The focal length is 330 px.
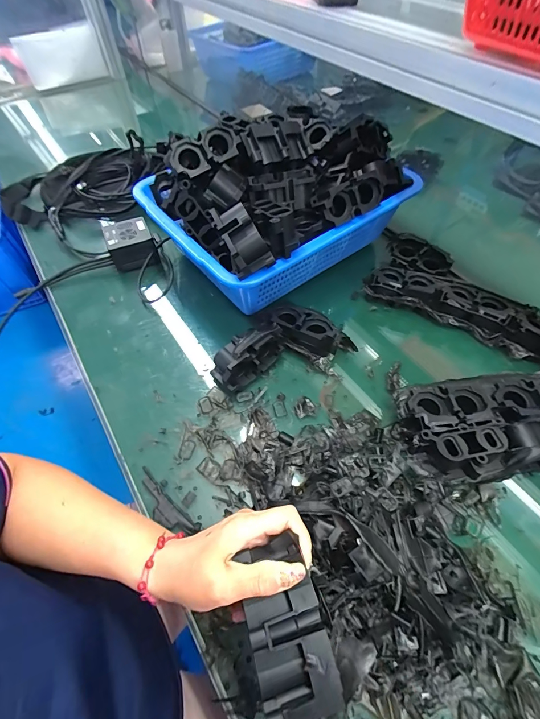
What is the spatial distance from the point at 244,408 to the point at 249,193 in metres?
0.299

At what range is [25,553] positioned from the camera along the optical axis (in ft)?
0.940

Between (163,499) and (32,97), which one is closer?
(163,499)

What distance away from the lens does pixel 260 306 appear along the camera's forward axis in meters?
0.508

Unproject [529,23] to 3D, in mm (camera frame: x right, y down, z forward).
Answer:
(211, -273, 267)

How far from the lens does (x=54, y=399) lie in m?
1.368

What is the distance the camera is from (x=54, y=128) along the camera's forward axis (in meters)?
1.304

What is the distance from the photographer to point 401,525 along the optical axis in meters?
0.330

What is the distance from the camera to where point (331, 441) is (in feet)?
1.346

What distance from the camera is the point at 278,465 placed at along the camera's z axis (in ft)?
1.275

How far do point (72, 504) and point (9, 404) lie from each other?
1.390 metres

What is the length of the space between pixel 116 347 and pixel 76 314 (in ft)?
0.347

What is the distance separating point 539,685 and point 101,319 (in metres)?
0.666

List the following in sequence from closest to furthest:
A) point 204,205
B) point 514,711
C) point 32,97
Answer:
1. point 514,711
2. point 204,205
3. point 32,97

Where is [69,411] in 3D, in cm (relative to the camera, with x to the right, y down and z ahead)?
(-81.6, 21.2, 134.3)

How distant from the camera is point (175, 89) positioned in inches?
52.01

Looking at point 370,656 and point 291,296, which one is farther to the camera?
point 291,296

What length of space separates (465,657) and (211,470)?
0.297 m

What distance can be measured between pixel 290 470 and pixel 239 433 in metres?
0.079

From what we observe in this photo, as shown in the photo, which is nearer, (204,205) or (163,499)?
(163,499)

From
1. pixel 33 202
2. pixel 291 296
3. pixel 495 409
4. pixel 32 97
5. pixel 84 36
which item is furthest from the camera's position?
pixel 32 97

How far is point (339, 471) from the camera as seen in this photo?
0.382 meters

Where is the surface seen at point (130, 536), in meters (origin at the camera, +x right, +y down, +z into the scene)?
(-0.115, 0.146, 0.272)
